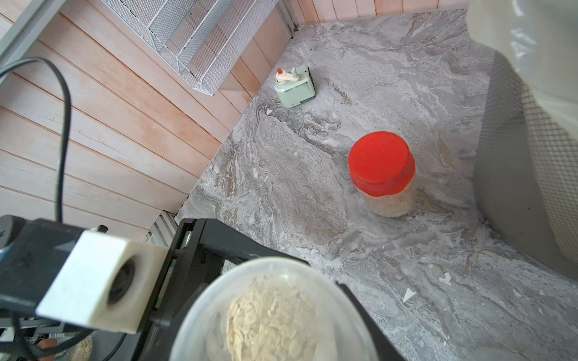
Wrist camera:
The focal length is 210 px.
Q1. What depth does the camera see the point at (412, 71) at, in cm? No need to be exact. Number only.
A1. 43

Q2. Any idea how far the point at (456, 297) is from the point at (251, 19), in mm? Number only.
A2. 636

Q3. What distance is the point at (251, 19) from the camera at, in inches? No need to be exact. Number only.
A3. 21

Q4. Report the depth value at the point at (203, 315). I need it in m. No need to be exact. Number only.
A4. 0.07

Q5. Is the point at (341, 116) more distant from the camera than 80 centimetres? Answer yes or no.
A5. No

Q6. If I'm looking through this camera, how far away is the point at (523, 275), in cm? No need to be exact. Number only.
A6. 26

